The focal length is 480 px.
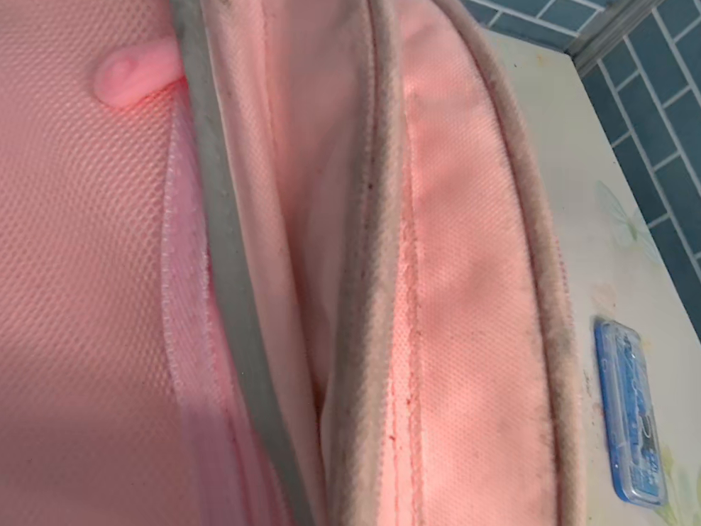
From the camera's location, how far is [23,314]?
0.12 metres

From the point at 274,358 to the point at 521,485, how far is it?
5.9 cm

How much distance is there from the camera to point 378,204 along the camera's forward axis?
0.291 ft

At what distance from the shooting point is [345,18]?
10.6 cm

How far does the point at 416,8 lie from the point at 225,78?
48mm

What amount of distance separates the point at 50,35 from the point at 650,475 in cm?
49.5

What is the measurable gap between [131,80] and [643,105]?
0.74 m

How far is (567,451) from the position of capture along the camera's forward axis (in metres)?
0.10

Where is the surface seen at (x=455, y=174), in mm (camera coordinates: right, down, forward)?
(23, -18, 109)

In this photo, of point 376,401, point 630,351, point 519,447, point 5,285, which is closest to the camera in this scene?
point 376,401

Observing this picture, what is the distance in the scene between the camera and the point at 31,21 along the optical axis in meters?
0.13

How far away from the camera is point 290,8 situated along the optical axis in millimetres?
116

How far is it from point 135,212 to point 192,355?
3.7 cm

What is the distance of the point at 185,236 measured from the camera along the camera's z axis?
0.12 metres

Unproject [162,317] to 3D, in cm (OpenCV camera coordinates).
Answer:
(-4.5, 1.3, 11.3)

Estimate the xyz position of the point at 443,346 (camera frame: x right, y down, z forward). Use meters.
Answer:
(0.020, 0.018, 0.103)

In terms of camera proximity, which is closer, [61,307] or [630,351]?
[61,307]

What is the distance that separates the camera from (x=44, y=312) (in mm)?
118

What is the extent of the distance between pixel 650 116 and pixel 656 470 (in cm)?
46.5

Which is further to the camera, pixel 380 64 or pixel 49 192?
pixel 49 192

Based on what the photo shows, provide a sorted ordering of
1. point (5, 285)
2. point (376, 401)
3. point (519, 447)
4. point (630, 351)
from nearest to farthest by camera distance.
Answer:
point (376, 401) < point (519, 447) < point (5, 285) < point (630, 351)

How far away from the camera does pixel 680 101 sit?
2.136ft

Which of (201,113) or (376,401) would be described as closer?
(376,401)
